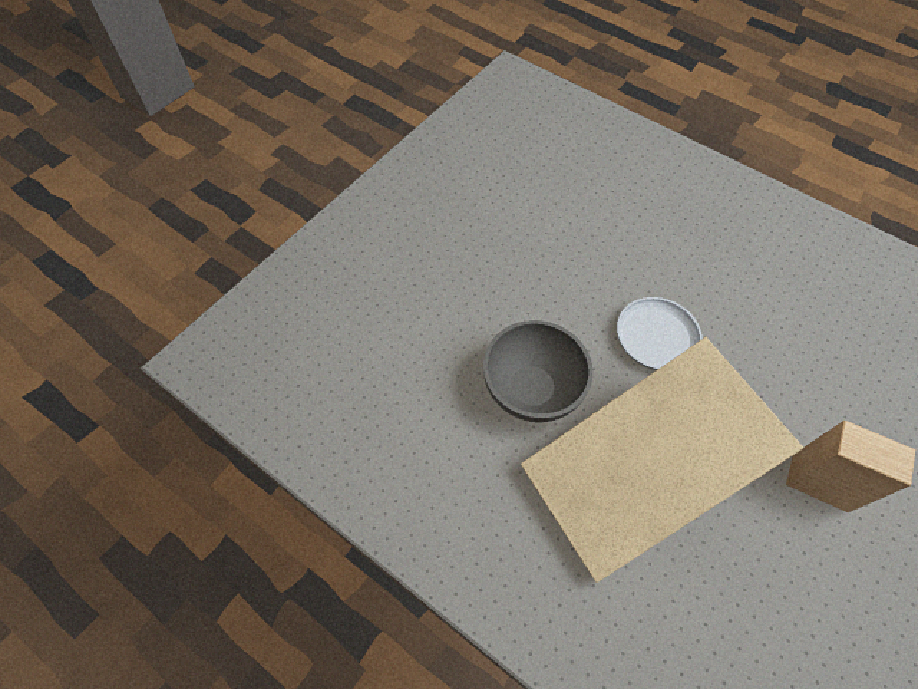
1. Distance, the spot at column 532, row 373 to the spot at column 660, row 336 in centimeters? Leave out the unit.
12.7
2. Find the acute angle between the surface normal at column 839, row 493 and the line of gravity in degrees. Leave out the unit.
90
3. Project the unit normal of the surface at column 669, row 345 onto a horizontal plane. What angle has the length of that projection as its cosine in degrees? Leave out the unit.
90
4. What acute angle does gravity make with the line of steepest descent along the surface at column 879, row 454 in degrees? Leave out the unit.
90
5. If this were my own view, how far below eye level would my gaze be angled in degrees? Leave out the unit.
60
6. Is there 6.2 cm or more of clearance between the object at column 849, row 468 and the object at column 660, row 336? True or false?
true
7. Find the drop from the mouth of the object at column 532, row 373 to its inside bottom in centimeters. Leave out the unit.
3.6
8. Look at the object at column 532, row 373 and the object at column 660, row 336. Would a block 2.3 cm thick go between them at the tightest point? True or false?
true
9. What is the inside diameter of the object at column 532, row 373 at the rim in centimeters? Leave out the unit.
8.3
